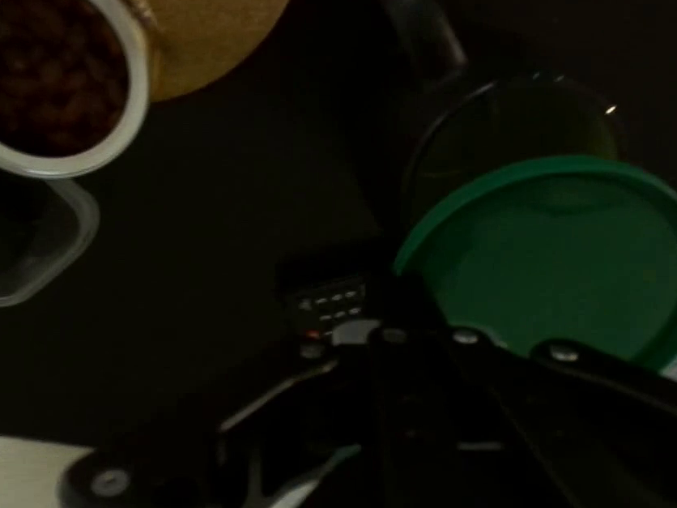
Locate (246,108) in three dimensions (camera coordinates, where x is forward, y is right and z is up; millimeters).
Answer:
(310, -49, 77)

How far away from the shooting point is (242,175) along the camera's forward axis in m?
0.327

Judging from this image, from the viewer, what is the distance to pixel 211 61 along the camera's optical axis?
0.289m

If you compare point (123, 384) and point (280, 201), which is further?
point (123, 384)

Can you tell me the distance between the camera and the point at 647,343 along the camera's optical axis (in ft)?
0.647

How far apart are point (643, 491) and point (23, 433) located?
1.364 ft

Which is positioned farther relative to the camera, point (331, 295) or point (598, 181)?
point (331, 295)

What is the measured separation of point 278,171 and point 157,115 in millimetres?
71

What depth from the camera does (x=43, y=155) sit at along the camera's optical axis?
0.261m

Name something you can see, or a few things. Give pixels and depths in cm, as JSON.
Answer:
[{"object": "green lid", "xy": [560, 265], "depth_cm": 18.1}]

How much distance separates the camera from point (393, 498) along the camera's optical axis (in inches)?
2.98

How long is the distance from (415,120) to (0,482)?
1.296 feet

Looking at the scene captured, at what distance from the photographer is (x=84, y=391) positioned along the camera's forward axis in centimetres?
38.3

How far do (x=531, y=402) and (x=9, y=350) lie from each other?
354 millimetres

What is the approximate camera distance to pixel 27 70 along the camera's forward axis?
0.244 meters

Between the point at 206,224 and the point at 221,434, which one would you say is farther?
the point at 206,224

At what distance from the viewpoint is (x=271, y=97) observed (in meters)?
0.309

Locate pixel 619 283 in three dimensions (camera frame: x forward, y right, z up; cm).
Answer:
(18.6, 8.3, -0.9)
